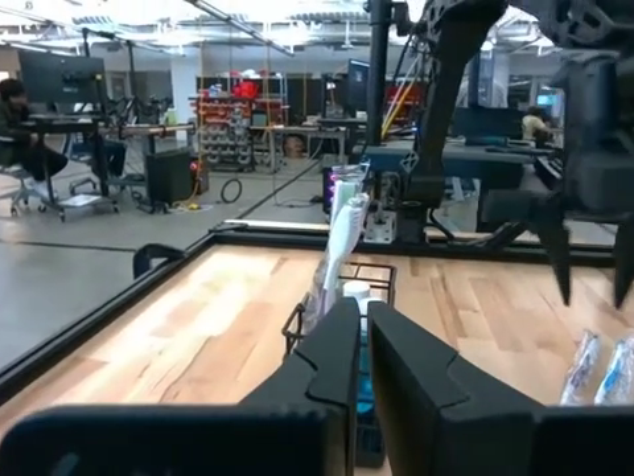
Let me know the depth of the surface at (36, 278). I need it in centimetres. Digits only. 255.2
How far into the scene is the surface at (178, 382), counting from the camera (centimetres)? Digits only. 42.9
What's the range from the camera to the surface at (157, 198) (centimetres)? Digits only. 383.1
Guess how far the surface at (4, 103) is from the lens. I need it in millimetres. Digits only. 3419
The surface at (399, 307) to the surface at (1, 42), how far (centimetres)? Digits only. 555.9
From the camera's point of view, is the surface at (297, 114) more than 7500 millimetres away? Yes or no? No
